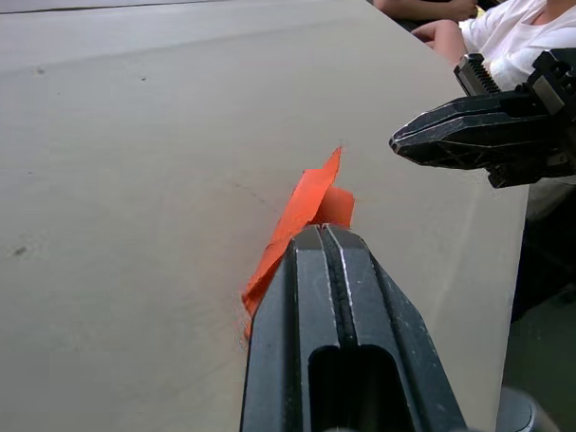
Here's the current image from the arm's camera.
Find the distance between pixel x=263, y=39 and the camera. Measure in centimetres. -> 37.0
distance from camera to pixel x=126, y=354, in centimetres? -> 15.2
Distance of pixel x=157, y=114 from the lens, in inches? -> 9.7
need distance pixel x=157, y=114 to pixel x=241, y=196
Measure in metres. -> 0.079
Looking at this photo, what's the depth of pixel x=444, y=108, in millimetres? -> 172
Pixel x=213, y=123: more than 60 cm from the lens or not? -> no
